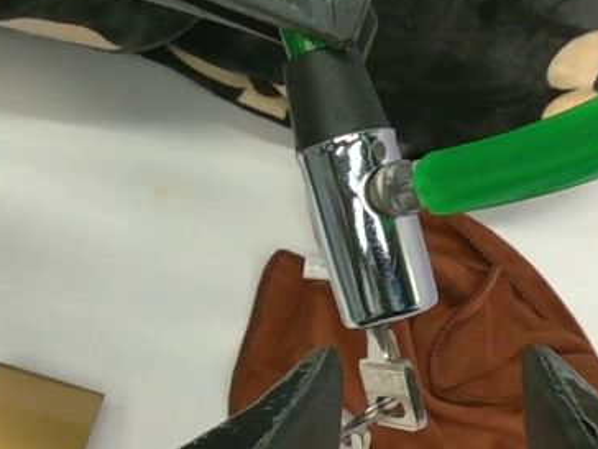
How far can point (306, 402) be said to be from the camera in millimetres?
109

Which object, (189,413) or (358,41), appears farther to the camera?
(189,413)

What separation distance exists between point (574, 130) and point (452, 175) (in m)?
0.025

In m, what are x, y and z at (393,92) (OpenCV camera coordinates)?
(0.062, -0.085, 0.464)

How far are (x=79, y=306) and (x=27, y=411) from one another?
66 millimetres

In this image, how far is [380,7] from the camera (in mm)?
416

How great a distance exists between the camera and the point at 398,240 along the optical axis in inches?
5.68

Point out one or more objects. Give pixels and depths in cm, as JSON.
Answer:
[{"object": "chrome lock barrel", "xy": [365, 221], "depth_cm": 14.4}, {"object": "small key", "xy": [393, 385], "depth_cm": 14.1}]

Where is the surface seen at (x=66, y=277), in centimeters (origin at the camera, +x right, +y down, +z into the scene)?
(-11.9, 2.9, 40.3)

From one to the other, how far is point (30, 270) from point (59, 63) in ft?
0.437

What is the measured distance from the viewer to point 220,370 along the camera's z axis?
41.2 cm

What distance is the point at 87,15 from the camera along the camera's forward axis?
1.318 feet

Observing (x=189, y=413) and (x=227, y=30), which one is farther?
(x=227, y=30)

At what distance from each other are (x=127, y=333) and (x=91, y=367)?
26 millimetres

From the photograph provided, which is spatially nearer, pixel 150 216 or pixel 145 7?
pixel 145 7

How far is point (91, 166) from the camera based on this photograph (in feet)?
1.436

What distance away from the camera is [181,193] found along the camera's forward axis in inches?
17.88

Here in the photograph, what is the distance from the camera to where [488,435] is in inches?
18.03
